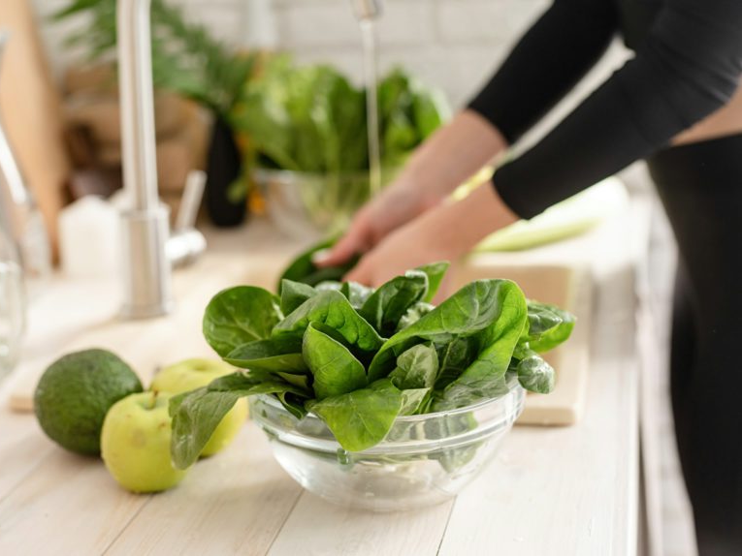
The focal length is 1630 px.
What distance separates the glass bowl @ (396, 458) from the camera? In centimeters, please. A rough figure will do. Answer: 108
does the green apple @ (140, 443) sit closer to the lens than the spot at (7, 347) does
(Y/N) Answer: Y
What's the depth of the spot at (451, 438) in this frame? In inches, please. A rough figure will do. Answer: 43
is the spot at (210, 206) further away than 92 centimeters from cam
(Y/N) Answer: Y
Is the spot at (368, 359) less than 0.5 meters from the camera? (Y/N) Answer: N
